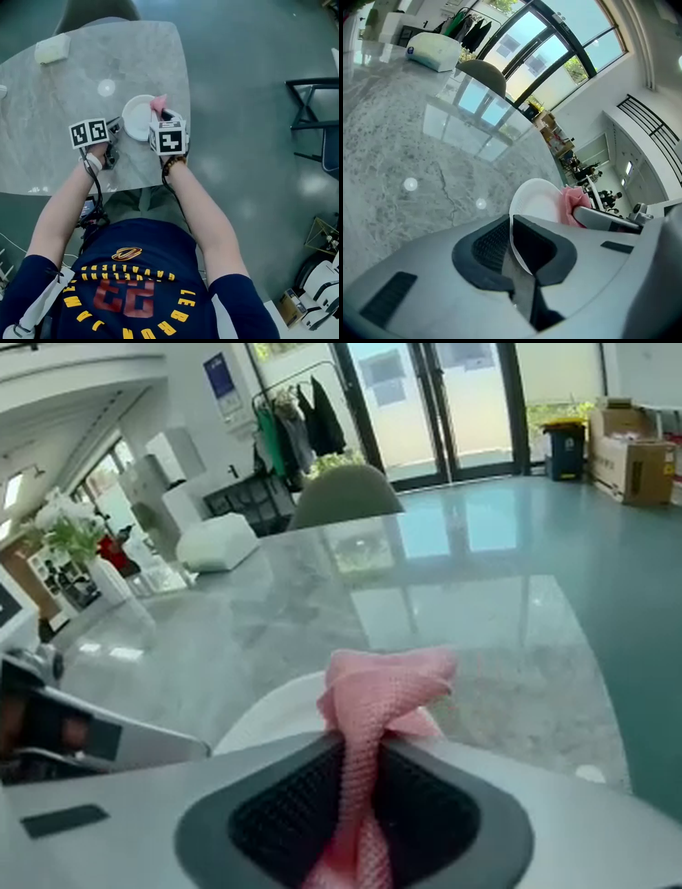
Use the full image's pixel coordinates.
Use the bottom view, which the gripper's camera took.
In camera coordinates, the pink cloth at (374, 680) has a depth of 0.1 m.
In camera coordinates, point (262, 506) has a depth of 3.2 m.
In camera coordinates, point (197, 437) has a depth of 2.9 m.
In camera coordinates, point (299, 385) has a depth of 2.2 m.
In camera coordinates, point (362, 565) has a depth of 0.3 m.
In camera coordinates, point (379, 398) has a depth of 2.4 m.
